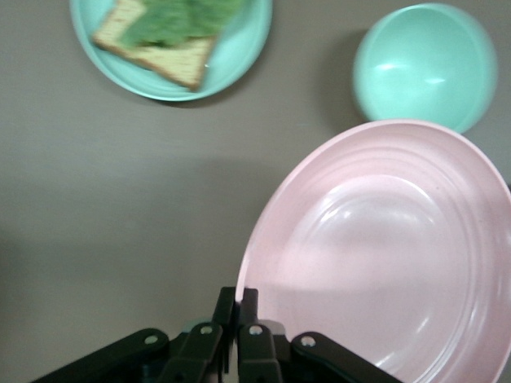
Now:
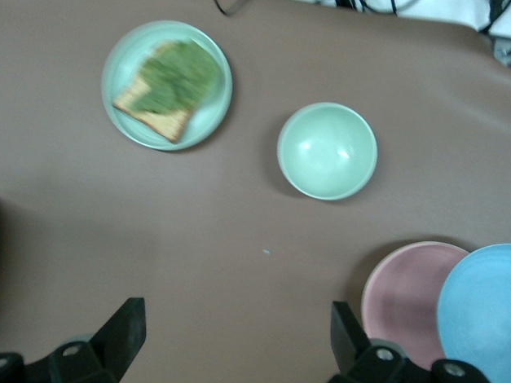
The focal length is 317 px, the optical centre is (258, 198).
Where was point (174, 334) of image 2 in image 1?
hidden
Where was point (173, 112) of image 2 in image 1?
[188, 43]
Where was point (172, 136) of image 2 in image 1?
[192, 79]
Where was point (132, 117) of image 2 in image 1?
[125, 60]
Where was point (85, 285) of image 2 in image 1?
[96, 311]
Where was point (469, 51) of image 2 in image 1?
out of view
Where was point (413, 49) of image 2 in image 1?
out of view
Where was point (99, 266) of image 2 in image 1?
[111, 282]
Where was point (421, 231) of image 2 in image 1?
out of view
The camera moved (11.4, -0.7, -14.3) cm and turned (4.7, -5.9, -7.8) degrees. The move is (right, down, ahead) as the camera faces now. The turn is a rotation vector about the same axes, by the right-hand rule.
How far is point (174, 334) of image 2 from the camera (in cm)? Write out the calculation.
Match in image 1: hidden, so can't triangulate
Estimated depth ≈ 50.1 cm
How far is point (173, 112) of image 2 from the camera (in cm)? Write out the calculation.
Match in image 1: (188, 43)
Lens distortion: small
With the camera's turn undone = (188, 43) rotated by (-4.7, 5.9, 7.8) degrees = (242, 70)
Shift in x = 242 - 173 = 69 px
Pixels from centre = 242 - 258 = -16 px
Depth = (focal length * move right - pixels from centre * move ahead) / shift = (317 * 11.4 - (-16) * (-14.3)) / 69 = (3613.8 - 228.8) / 69 = 3385 / 69 = 49.1 cm
